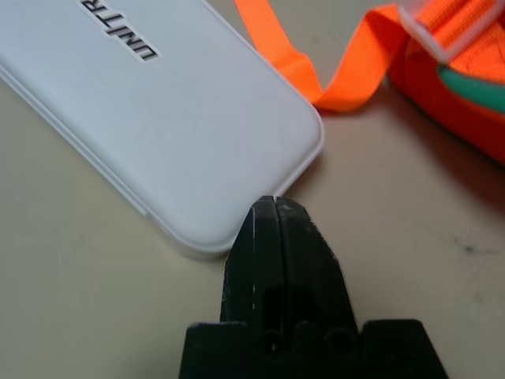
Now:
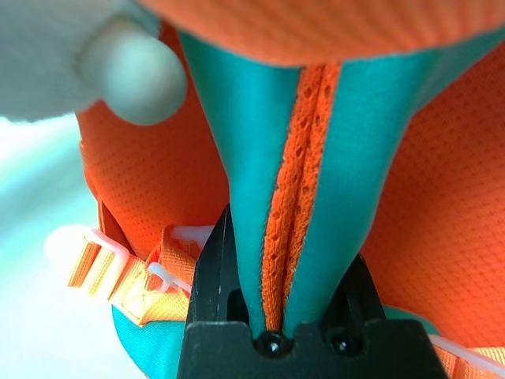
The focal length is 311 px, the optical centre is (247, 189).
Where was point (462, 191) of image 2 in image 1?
out of view
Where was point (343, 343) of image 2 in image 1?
on the gripper
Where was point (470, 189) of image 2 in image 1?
out of view
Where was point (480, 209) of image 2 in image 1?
out of view
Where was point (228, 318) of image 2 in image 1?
on the gripper
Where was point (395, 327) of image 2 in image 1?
on the gripper
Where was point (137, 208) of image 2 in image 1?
out of view
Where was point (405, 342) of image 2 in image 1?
on the gripper
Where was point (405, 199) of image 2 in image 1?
out of view
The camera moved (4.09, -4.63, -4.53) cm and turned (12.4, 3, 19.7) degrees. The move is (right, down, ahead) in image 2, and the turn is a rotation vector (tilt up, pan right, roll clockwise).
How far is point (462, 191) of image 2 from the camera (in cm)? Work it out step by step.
In image 1: out of view, so can't triangulate
Depth by eye ≈ 9.4 cm
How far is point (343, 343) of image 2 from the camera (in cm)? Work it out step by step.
In image 1: it moves with the camera, so can't triangulate
Depth by eye ≈ 6.4 cm
